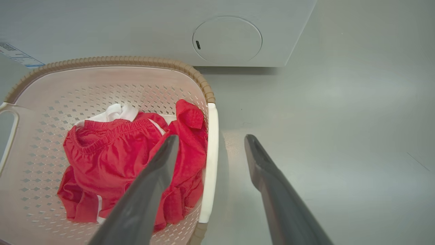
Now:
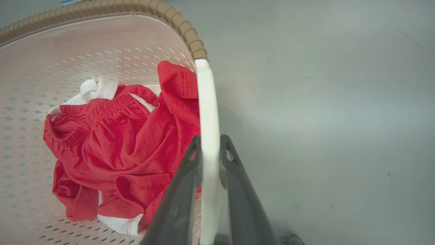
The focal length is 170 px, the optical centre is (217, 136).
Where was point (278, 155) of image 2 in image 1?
out of view
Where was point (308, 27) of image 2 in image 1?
[288, 142]
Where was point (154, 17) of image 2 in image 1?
moved
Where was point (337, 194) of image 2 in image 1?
out of view
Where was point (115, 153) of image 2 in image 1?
moved
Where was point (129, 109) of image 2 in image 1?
moved
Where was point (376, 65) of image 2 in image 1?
[367, 197]
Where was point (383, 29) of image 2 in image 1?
[371, 155]
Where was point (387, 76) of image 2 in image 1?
[381, 212]
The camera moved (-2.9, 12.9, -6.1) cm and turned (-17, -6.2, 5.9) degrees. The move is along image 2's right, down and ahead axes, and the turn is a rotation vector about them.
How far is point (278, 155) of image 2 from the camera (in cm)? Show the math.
Match in image 1: out of view, so can't triangulate
Depth by eye ≈ 35.4 cm
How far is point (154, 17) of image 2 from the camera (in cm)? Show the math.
Match in image 1: it moved, so can't triangulate
Depth by eye ≈ 12.2 cm
